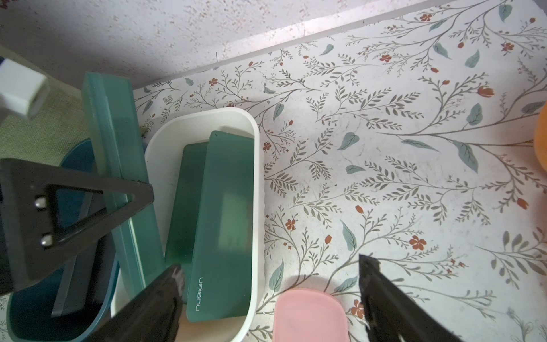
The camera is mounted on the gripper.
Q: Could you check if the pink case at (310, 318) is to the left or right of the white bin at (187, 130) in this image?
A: right
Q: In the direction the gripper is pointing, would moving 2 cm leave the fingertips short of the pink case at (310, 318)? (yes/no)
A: yes
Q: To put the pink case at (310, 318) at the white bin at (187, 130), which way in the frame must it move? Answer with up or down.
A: up
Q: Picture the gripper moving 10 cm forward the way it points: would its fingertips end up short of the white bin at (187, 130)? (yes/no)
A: yes
